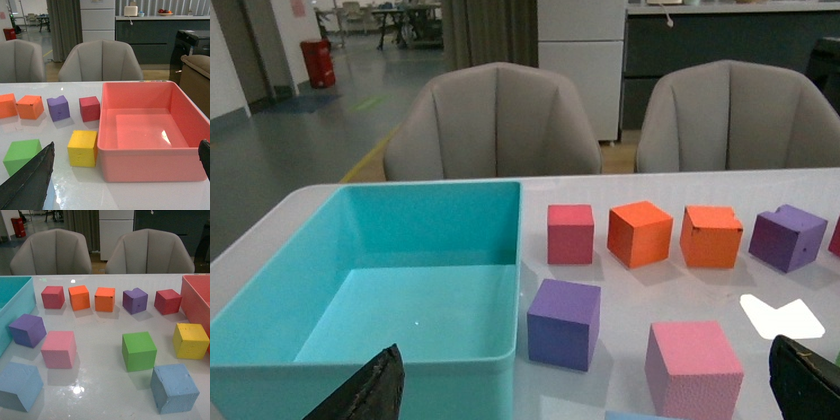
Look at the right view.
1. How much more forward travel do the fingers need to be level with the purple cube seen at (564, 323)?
About 23.6 centimetres along the axis.
